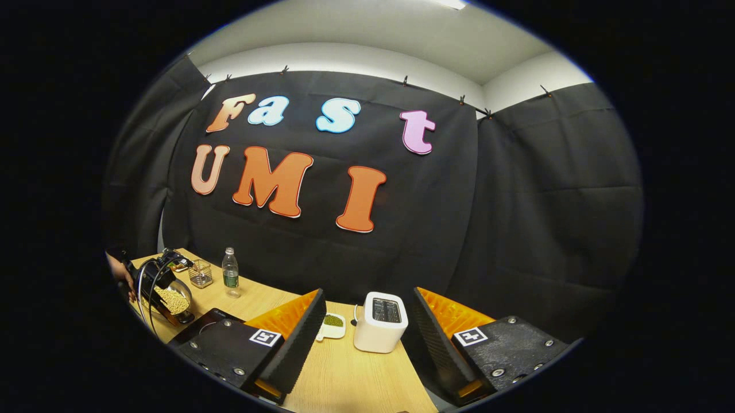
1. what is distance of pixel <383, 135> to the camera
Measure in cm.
73.1 cm
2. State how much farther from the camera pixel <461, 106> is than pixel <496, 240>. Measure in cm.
19.0 cm
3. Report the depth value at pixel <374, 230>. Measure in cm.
73.1 cm
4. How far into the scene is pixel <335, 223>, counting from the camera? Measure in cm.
71.5 cm
